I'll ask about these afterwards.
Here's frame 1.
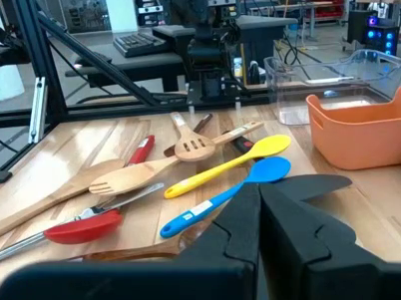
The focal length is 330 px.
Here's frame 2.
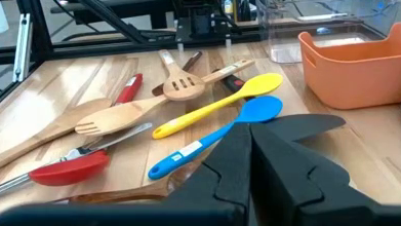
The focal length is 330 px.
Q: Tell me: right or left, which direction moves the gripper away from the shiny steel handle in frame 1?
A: right
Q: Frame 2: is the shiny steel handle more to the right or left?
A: left
